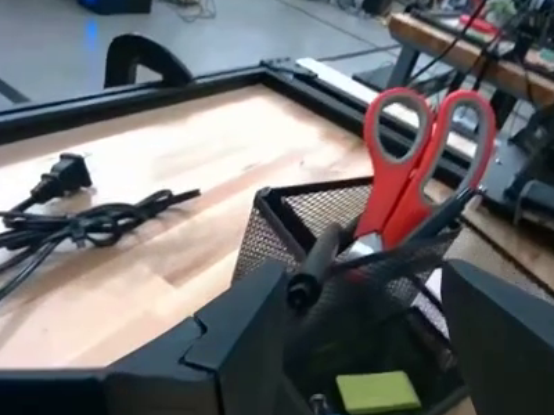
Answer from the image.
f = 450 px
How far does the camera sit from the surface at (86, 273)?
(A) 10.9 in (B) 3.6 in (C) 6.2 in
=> (A) 10.9 in
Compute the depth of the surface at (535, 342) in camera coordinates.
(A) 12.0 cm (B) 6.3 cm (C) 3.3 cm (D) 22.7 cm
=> (B) 6.3 cm
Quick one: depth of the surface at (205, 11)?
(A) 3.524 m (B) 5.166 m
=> (A) 3.524 m
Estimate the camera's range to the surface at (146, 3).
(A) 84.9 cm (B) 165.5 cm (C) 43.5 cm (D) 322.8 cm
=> (D) 322.8 cm
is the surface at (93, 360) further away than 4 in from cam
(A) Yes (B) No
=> (A) Yes
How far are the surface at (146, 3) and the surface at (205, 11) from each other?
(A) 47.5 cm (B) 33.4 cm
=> (A) 47.5 cm
